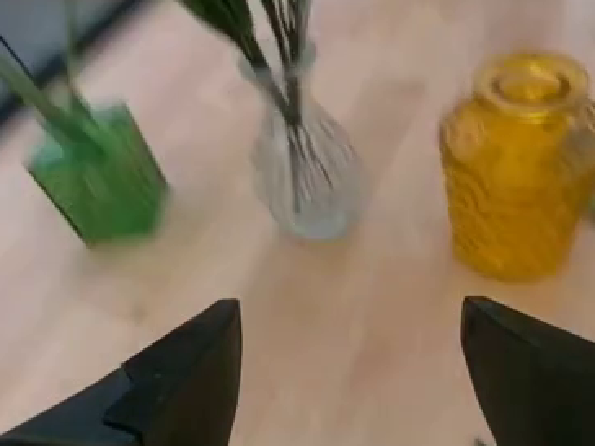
<question>To have a horizontal scan of the image reach the yellow vase at (525, 134) before the green vase at (96, 174), should it begin at the left or right edge?
1) right 2) left</question>
<answer>1)</answer>
<question>If this image had been mistakenly mirrored left-to-right, on which side of the yellow vase at (525, 134) would the green vase at (96, 174) appear, left or right?
1) right 2) left</question>
<answer>1)</answer>
